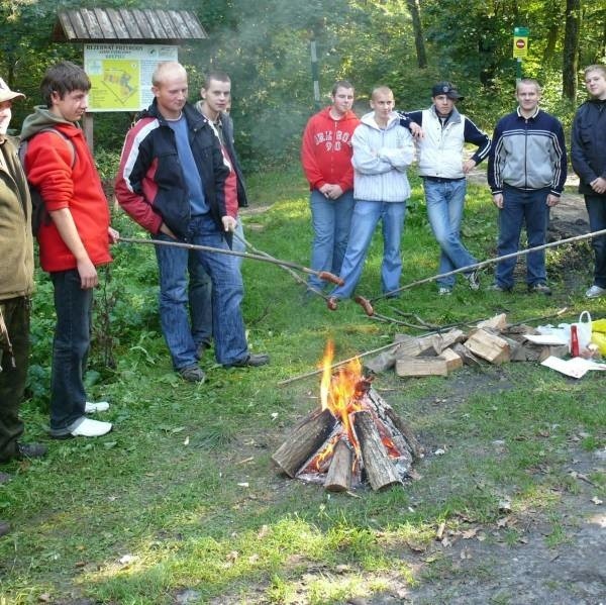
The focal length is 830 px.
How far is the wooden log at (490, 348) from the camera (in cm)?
629.7
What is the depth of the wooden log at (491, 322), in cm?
677.3
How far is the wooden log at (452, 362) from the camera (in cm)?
621.5
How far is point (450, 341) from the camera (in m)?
6.473
